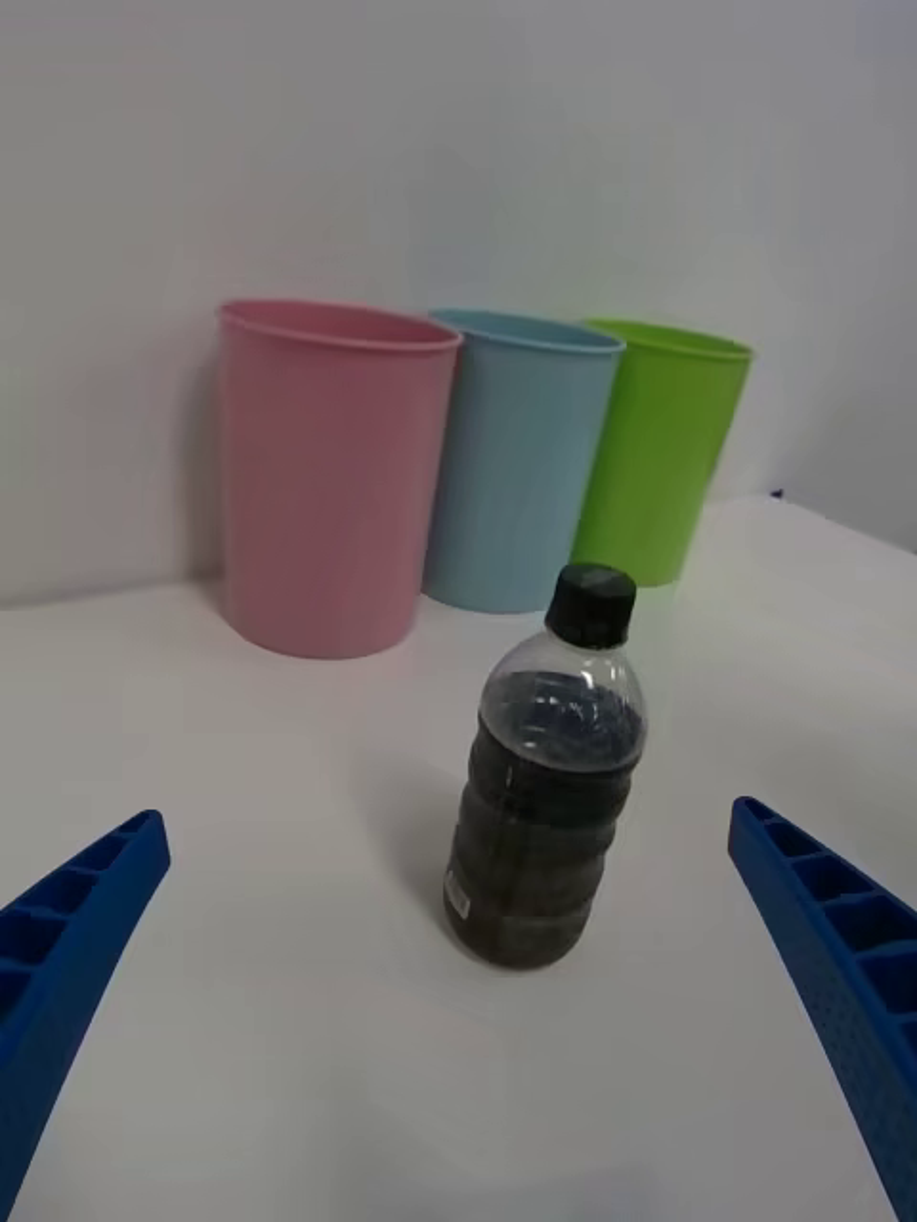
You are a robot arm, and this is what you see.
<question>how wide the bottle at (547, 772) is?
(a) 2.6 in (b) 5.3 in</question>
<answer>a</answer>
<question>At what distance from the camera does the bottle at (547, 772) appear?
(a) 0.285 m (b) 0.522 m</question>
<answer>a</answer>
